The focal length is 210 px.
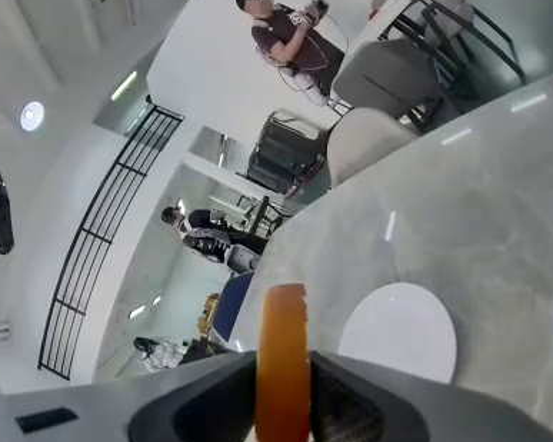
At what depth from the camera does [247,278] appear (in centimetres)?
102.6

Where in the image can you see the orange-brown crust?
(282, 382)

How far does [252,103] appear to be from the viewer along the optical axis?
10.903 feet

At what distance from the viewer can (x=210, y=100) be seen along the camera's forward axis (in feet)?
11.527

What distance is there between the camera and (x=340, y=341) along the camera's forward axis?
25.0 cm

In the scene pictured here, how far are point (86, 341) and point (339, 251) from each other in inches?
198.24

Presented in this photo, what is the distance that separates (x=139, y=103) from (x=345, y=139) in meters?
5.431

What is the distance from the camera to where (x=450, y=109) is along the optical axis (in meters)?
1.216

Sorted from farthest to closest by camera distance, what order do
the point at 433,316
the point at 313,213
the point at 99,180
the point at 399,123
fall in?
the point at 99,180 > the point at 313,213 > the point at 399,123 > the point at 433,316

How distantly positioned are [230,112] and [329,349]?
4057 millimetres

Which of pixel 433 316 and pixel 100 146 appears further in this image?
pixel 100 146

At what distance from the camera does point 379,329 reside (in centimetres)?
20.8

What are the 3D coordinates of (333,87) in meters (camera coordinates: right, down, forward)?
(0.270, -0.645, 0.954)

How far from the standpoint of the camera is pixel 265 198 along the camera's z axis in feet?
8.666

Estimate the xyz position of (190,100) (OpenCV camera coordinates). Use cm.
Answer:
(-156.7, -224.5, 364.3)

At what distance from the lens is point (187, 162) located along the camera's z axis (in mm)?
4096

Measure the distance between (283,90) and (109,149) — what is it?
11.986ft

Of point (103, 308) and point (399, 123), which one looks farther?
point (103, 308)
